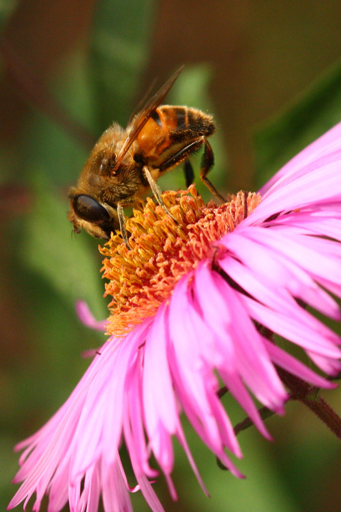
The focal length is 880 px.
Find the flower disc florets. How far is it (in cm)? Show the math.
Position in the image: (165, 251)
Opposite edges: (107, 325), (243, 192)
Apparent size = sqrt((243 - 107)^2 + (325 - 192)^2) = 190 px
Real size ≈ 1.4 cm
Depth = focal length * real size / apparent size = 880 * 1.4 / 190 = 6.5 cm
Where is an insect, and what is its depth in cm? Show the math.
Position in the image: (138, 163)
Opposite edges: (71, 222), (197, 109)
Apparent size = sqrt((197 - 71)^2 + (222 - 109)^2) = 169 px
Real size ≈ 1.3 cm
Depth = focal length * real size / apparent size = 880 * 1.3 / 169 = 6.8 cm
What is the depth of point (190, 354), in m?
0.049
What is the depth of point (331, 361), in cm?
4.7
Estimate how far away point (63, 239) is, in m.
0.082
